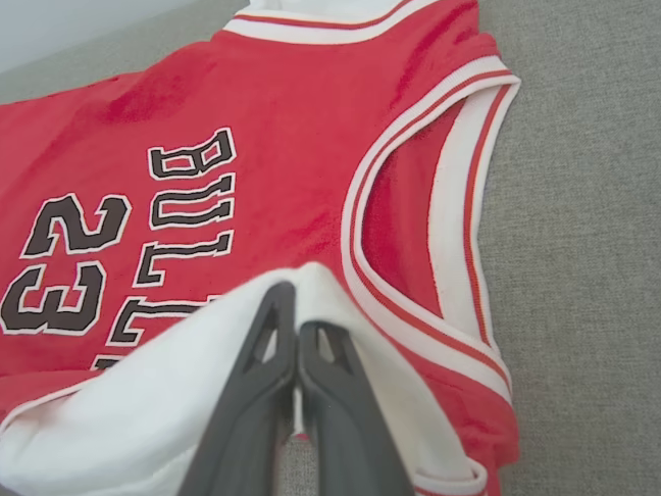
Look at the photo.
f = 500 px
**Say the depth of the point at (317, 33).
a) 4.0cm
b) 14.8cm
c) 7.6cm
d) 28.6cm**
d

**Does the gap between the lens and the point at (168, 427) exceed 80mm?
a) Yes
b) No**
a

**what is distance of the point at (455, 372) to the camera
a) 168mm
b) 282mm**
a

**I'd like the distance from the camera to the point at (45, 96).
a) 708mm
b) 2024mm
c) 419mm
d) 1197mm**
c

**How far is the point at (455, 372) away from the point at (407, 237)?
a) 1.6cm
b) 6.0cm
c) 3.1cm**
b

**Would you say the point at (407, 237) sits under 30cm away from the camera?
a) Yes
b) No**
a

